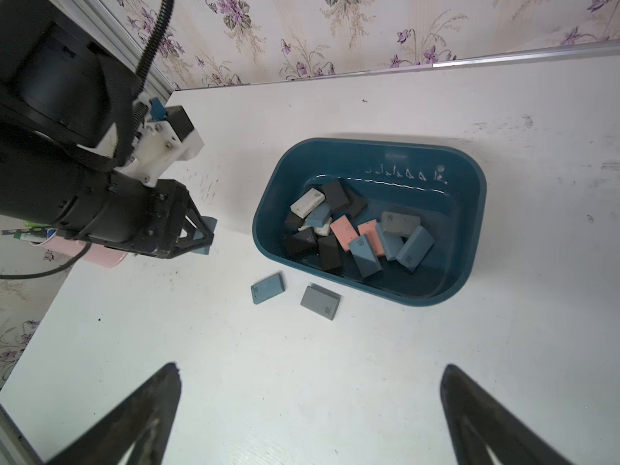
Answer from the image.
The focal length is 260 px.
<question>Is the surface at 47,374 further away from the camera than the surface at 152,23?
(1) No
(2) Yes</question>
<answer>(1) No</answer>
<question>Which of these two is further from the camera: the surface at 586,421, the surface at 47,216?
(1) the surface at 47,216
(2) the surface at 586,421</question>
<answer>(2) the surface at 586,421</answer>
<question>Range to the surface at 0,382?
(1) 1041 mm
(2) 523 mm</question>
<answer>(2) 523 mm</answer>
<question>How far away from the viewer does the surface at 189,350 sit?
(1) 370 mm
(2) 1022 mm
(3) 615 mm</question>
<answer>(1) 370 mm</answer>
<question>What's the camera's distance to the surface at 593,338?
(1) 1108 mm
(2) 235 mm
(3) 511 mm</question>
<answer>(2) 235 mm</answer>
